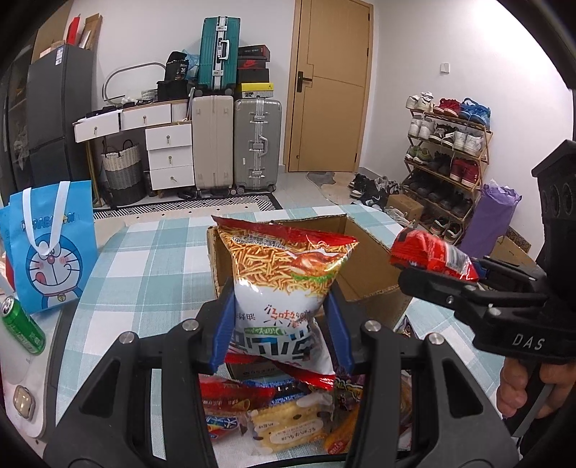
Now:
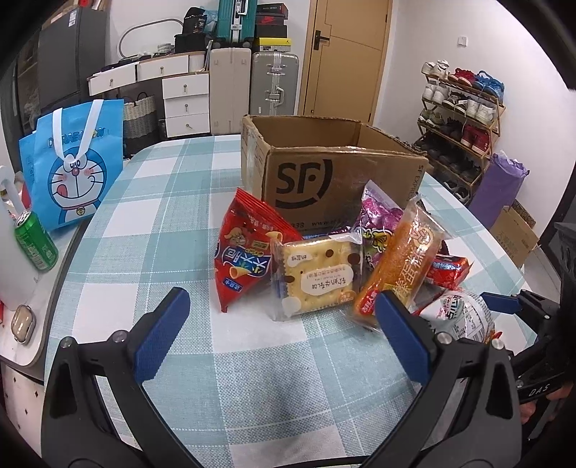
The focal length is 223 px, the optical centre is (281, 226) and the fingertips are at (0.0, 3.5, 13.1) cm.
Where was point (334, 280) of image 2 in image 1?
[304, 431]
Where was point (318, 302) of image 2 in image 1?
[289, 445]
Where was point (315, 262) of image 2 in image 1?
[282, 424]
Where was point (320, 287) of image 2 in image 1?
[290, 437]
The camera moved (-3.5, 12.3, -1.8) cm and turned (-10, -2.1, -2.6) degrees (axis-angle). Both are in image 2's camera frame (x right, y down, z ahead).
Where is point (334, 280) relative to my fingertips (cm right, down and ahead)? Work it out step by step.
Same point in image 1: (304, 431)
Lens distortion: too large to triangulate
Depth by eye ≈ 18.4 cm
Right of the camera ≈ 4.6 cm
Down from the camera ≈ 4.7 cm
From the fingertips = (right, down, depth) − fingertips = (4.6, 4.7, 18.4) − (0.0, 3.5, 13.1) = (4.6, 1.2, 5.3) cm
Is that point where the fingertips would close? no
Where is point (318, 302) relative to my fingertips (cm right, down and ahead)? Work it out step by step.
Same point in image 1: (289, 445)
Lens distortion: too large to triangulate
Depth by eye ≈ 18.3 cm
Right of the camera ≈ 3.2 cm
Down from the camera ≈ 6.6 cm
From the fingertips = (right, down, depth) − fingertips = (3.2, 6.6, 18.3) − (0.0, 3.5, 13.1) = (3.2, 3.1, 5.2) cm
Is that point where the fingertips would close? no
